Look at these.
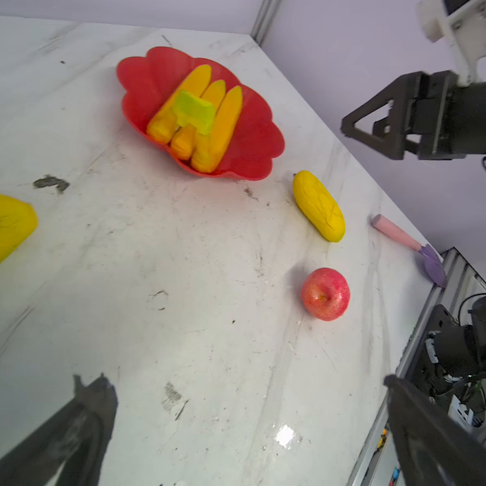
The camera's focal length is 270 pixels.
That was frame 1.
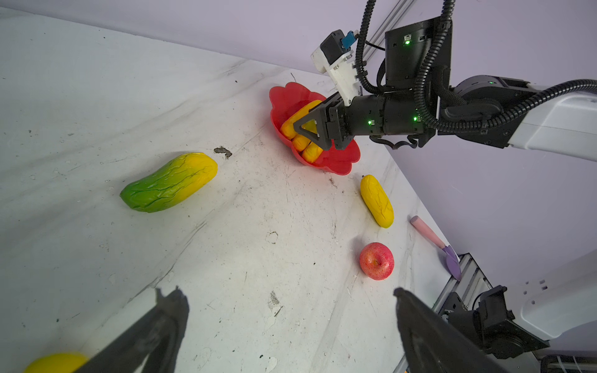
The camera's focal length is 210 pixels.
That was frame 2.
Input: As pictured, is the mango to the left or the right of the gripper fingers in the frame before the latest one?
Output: right
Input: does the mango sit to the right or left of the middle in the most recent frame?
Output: left
